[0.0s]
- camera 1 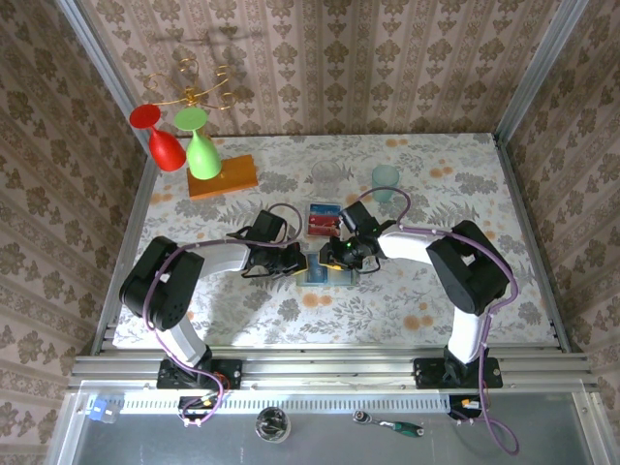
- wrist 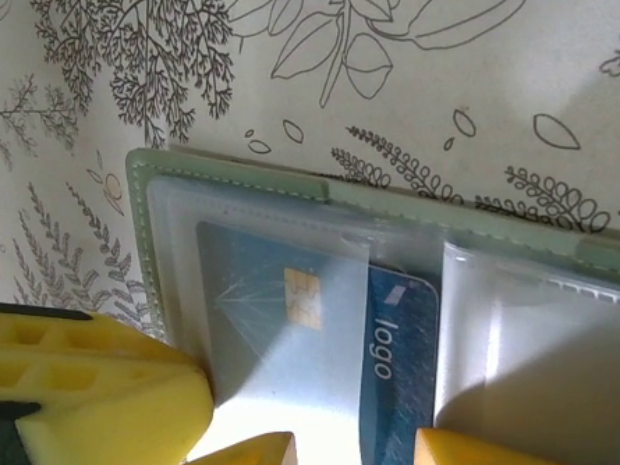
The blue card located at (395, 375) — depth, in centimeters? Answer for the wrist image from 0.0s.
The camera is 9.7 cm from the blue card located at (395, 375).
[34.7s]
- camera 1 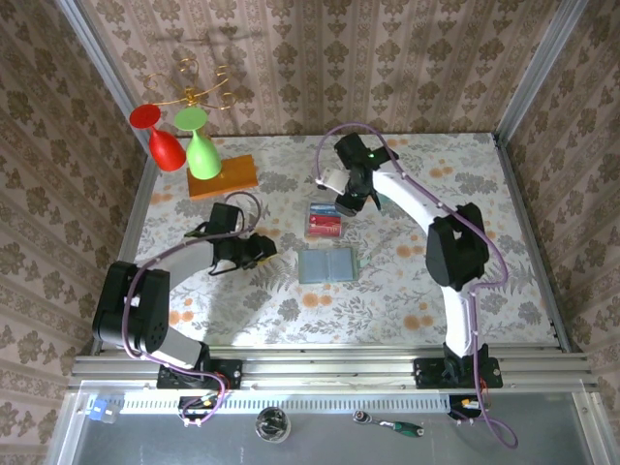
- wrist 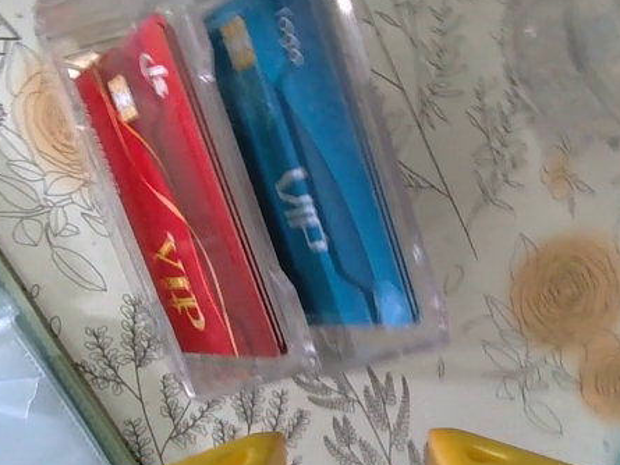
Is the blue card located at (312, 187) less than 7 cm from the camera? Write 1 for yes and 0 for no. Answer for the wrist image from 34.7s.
0
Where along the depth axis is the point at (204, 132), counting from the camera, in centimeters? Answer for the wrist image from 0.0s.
11.9 cm or so.
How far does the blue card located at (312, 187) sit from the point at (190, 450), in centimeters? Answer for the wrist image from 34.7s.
It's about 11.3 cm.
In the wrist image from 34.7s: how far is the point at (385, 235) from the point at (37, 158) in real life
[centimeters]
11.7 cm
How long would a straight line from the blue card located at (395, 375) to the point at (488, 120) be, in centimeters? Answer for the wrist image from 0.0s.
That's roughly 4.8 cm.
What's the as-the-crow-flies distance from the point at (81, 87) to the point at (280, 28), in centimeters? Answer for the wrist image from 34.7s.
Around 6.7 cm, point to point.
